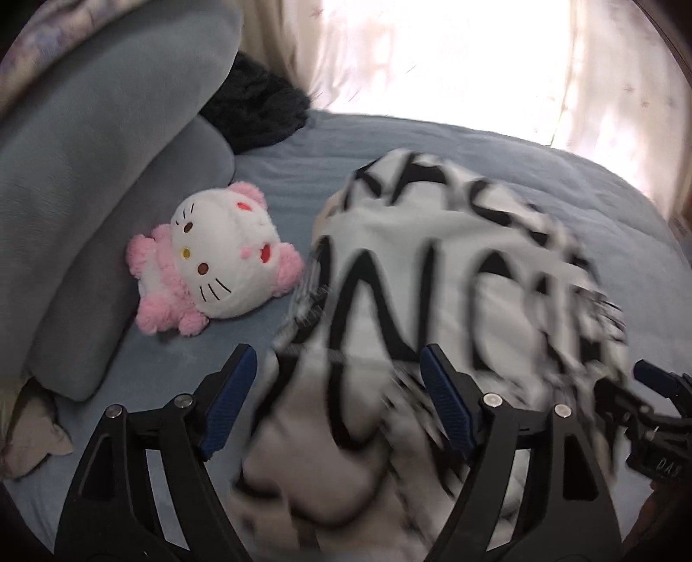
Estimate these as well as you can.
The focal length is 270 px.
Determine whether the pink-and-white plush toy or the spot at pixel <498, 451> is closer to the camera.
The closer one is the spot at pixel <498, 451>.
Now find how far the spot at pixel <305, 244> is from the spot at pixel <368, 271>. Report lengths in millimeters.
Roughly 269 millimeters in a straight line.
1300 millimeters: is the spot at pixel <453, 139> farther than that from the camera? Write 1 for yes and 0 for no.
0
